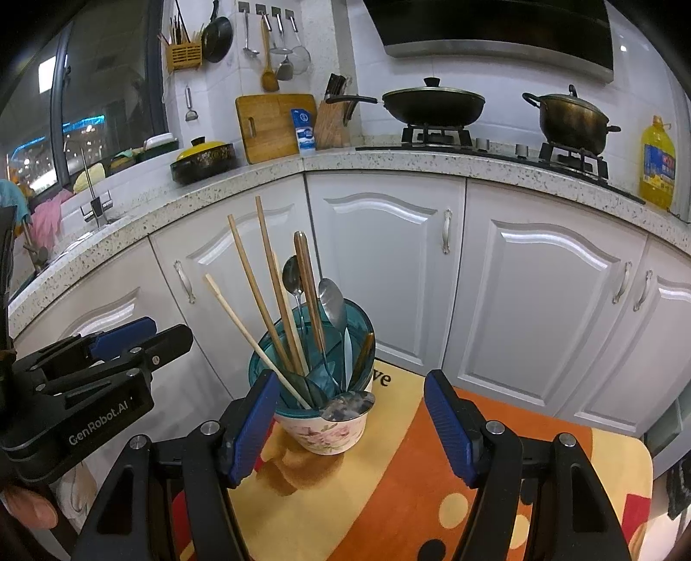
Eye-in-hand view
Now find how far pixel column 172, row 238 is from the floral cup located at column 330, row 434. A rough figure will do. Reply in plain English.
Straight-line distance, the floral cup located at column 330, row 434 to pixel column 172, row 238: 48 cm.
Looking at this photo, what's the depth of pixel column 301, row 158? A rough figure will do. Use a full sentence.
The camera is separated from pixel column 301, row 158 by 64 cm.
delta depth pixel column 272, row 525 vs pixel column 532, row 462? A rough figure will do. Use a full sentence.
Behind pixel column 532, row 462, at a greater camera distance, sits pixel column 272, row 525, by 14 cm.
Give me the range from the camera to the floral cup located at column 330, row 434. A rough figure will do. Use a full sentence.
Measured from the camera, the floral cup located at column 330, row 434 is 23 cm away.
